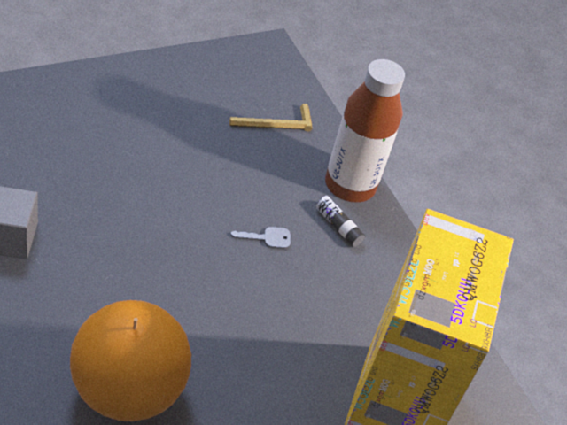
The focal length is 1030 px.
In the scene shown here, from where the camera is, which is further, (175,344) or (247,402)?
(247,402)

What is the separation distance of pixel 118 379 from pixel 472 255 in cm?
24.4

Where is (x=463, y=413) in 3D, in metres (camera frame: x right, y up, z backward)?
(0.136, -0.152, -0.778)

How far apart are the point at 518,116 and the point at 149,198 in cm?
180.8

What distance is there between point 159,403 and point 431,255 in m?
0.207

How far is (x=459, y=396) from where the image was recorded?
652 mm

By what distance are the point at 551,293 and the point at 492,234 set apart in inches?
60.85

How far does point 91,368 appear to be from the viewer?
0.677 m

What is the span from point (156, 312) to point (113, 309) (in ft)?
0.095

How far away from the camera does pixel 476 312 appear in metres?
0.632

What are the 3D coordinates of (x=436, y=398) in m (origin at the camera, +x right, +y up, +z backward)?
(0.098, -0.119, -0.661)

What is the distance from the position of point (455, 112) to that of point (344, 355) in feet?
5.825

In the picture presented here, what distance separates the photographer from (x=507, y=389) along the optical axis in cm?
80.0

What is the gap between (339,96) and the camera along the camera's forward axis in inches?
96.80

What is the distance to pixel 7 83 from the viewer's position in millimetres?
930

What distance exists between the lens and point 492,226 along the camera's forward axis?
7.409 ft

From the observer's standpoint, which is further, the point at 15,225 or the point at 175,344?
the point at 15,225

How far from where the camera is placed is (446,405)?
2.172 feet

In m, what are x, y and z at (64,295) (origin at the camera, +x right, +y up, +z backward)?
(-0.168, -0.063, -0.787)

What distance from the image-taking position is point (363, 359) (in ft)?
2.609
